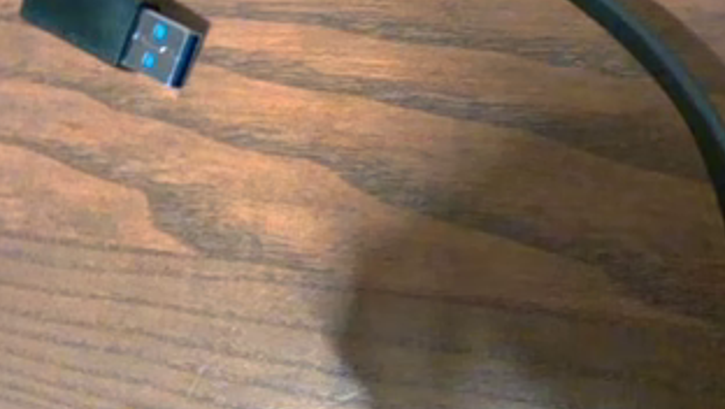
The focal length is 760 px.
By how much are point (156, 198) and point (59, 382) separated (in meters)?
0.045

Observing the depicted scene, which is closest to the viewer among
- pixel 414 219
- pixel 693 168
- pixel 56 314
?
pixel 693 168

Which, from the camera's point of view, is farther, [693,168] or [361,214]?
[361,214]

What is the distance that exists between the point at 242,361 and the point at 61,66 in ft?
0.259

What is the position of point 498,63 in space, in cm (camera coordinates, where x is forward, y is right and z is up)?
(12.7, 2.3, 2.4)

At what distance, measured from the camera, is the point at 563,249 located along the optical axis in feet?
0.390

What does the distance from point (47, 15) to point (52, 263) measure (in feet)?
0.175

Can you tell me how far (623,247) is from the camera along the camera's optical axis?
0.376ft

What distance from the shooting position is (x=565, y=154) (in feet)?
0.395

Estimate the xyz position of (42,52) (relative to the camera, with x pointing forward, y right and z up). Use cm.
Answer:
(17.8, -7.0, 3.4)

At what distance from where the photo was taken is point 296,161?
144 mm

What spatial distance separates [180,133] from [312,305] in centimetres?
4.6

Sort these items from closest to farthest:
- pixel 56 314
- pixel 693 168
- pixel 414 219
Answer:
pixel 693 168
pixel 414 219
pixel 56 314

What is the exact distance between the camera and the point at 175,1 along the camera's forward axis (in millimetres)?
162

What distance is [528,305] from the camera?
0.396 feet

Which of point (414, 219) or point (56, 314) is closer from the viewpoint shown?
point (414, 219)

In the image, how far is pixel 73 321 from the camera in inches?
6.51

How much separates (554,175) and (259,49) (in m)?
0.064

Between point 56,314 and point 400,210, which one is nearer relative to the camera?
point 400,210

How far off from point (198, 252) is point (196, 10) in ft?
0.161

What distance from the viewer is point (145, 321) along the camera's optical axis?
0.156 meters

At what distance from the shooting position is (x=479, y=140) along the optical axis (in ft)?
0.419

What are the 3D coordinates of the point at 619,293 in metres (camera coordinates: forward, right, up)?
(0.114, 0.040, -0.014)
